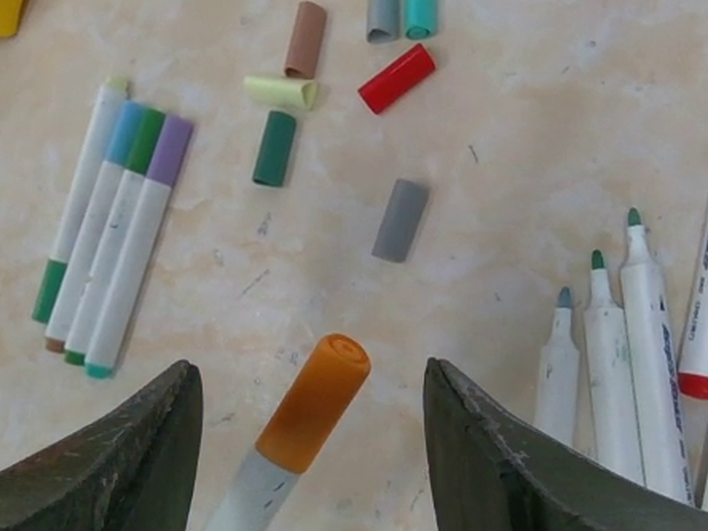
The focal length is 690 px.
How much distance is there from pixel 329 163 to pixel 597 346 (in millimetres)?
126

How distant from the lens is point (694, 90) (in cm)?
23.5

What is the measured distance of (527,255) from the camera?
0.808 ft

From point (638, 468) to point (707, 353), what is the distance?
0.134 feet

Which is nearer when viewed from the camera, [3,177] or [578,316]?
[578,316]

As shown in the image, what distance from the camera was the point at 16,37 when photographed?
0.373 m

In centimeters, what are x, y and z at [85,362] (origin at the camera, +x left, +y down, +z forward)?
(12.0, 4.3, 30.2)

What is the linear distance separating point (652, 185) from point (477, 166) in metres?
0.061

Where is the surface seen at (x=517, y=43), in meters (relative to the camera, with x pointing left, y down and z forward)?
(-0.061, -0.083, 0.261)

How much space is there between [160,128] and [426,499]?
197 millimetres

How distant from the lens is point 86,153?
0.321m

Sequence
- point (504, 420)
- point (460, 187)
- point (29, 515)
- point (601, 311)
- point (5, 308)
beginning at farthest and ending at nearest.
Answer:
point (5, 308)
point (460, 187)
point (601, 311)
point (504, 420)
point (29, 515)

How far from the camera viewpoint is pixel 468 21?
10.67 inches

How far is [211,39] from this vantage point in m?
0.319

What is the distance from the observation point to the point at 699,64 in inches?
9.27

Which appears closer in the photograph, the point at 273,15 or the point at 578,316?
the point at 578,316

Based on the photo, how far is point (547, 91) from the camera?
25.4cm

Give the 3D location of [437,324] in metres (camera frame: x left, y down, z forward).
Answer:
(-0.030, 0.022, 0.254)

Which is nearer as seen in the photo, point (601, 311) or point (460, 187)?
point (601, 311)

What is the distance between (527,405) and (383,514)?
0.215 ft

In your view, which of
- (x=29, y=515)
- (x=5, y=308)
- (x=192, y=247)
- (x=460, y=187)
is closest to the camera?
(x=29, y=515)

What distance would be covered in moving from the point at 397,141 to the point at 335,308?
0.070 meters

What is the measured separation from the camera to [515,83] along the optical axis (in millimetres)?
259
